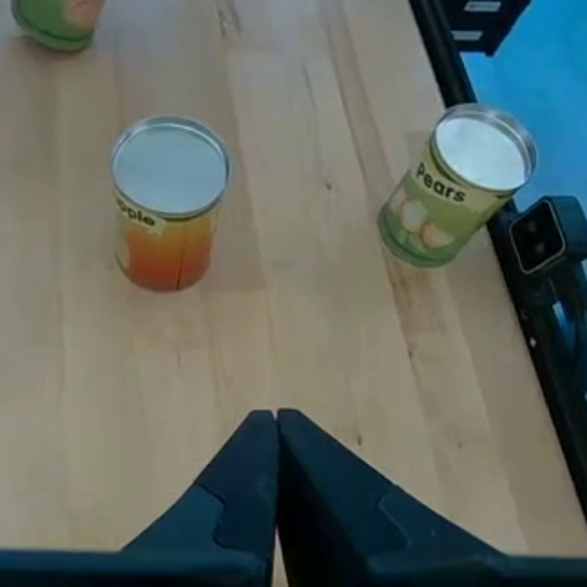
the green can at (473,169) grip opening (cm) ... 5.9
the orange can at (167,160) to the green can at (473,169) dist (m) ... 0.188
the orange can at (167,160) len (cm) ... 11.0
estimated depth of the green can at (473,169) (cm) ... 35.9
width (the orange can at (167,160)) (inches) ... 2.3
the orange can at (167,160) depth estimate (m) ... 0.334
